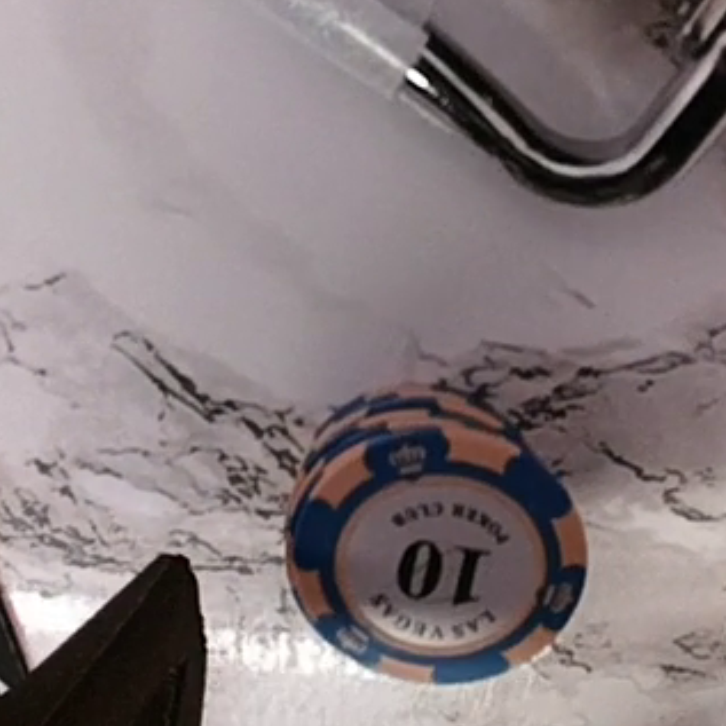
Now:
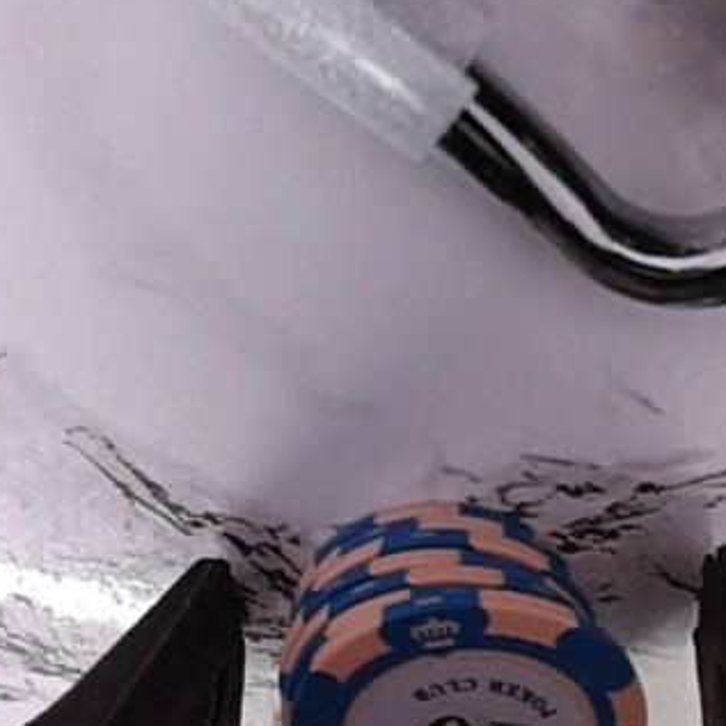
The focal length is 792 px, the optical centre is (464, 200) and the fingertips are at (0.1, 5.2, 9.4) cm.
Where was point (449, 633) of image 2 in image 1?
[418, 458]
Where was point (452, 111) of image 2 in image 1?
[412, 56]
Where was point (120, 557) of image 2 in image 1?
[153, 446]
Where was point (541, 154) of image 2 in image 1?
[480, 90]
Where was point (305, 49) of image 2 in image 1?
[306, 18]
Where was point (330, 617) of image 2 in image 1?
[325, 463]
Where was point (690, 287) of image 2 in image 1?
[600, 189]
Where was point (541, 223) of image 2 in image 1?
[483, 143]
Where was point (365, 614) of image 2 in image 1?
[352, 451]
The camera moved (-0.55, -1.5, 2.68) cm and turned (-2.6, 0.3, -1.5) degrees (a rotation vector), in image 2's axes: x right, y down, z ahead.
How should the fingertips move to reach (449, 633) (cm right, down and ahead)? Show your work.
Same point in image 1: (418, 458)
Lens distortion: too large to triangulate
Depth ≈ 7.1 cm
Right of the camera ≈ -0.2 cm
Down from the camera ≈ 4.3 cm
Offset = (right, down, depth) - fingertips = (-0.2, 4.3, 7.1) - (0.1, 5.2, 9.4) = (-0.3, -0.9, -2.3) cm
Would the fingertips close on that exact spot? maybe
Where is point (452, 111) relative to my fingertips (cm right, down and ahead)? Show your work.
Same point in image 1: (412, 56)
Lens distortion: small
Without the rotation = (412, 56) rotated by (2.6, -0.3, 1.5) degrees = (412, 17)
Parallax in y = 17 - 111 = -94 px
Pixels from centre = 17 - 200 = -183 px
Depth = (focal length · move down - pixels from centre · move ahead) / parallax = (792 · (-1.5) - (-183) · 2.68) / (-94) = (-1188 - (-490.44)) / (-94) = -697.56 / (-94) = 7.4 cm
Right of the camera = (x - centre x) · depth / focal length = (452 - 464) · 7.4 / 792 = -0.1 cm
Down from the camera = (y - centre y) · depth / focal length = (111 - 200) · 7.4 / 792 = -0.8 cm
Offset = (right, down, depth) - fingertips = (-0.1, -0.8, 7.4) - (0.1, 5.2, 9.4) = (-0.2, -6.0, -2.0) cm
Would the fingertips close on that exact spot? no
